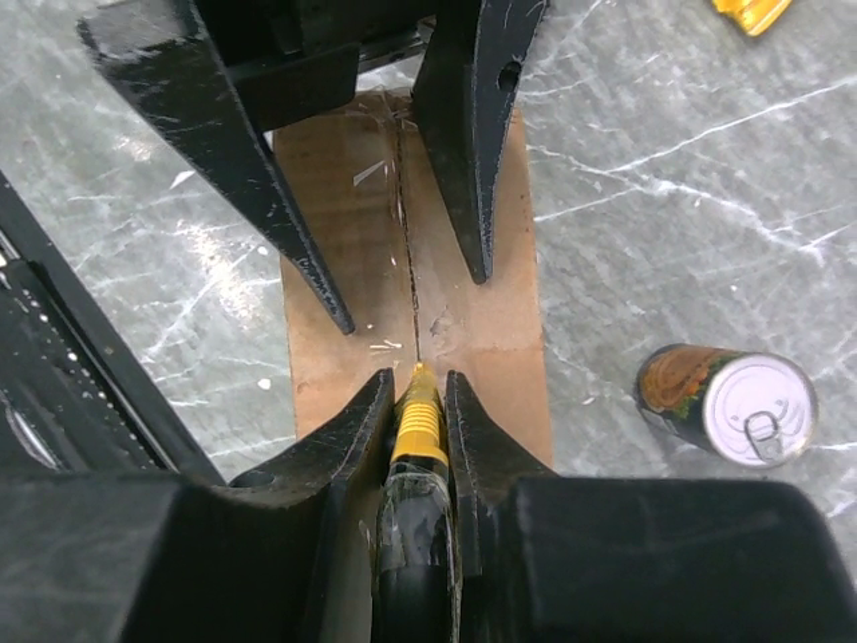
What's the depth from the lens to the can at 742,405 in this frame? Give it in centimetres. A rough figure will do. approx. 33 centimetres
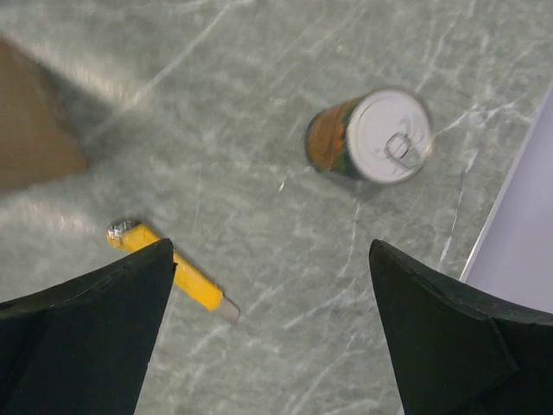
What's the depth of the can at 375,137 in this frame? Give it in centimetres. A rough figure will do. approx. 26 centimetres
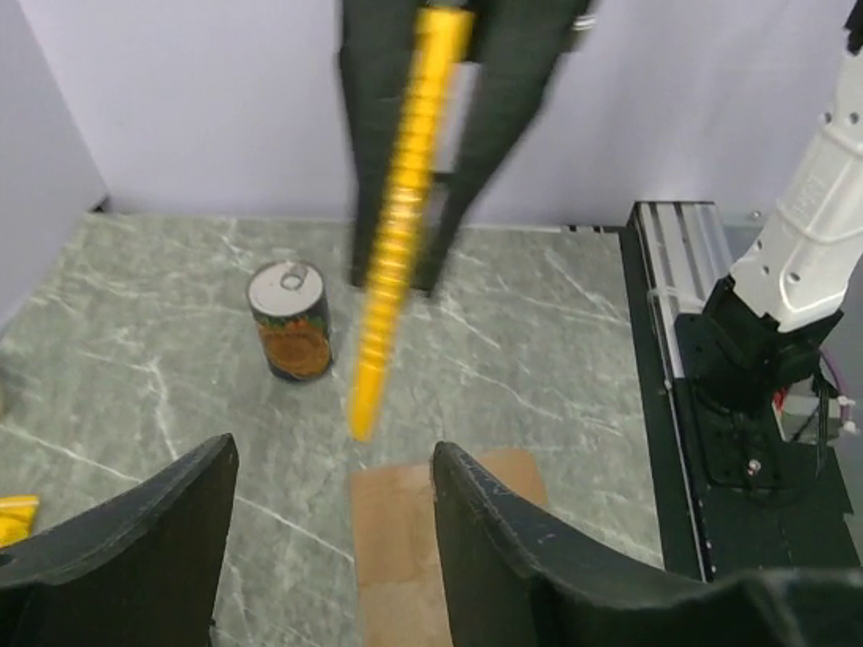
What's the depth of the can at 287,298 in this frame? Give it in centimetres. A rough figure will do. approx. 57 centimetres
